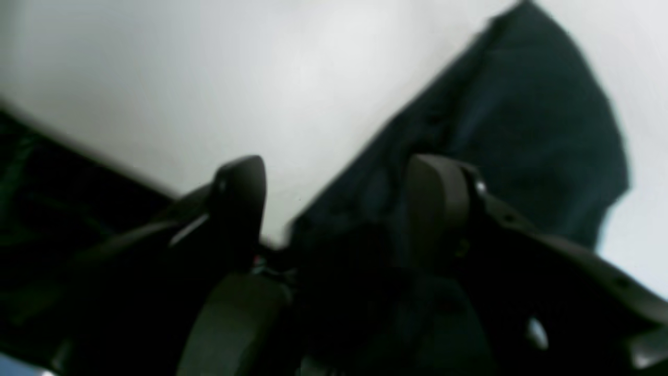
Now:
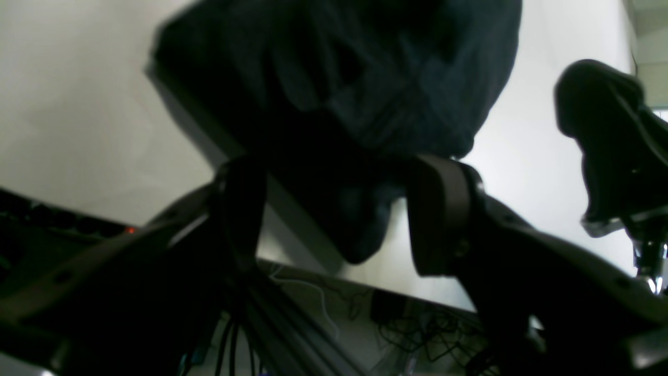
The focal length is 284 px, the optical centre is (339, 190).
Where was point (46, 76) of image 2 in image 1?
[316, 187]
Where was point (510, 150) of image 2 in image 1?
[647, 244]
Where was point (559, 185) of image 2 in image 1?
out of view
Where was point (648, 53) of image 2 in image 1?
out of view
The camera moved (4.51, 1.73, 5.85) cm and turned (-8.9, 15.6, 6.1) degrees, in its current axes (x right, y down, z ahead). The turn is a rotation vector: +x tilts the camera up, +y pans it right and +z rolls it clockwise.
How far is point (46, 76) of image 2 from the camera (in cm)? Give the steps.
Same point in image 1: (316, 187)
Lens distortion: too large to triangulate
Depth ≈ 10.0 cm
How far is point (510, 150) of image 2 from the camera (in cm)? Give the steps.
Same point in image 1: (647, 244)
Lens distortion: too large to triangulate
Depth ≈ 27.9 cm
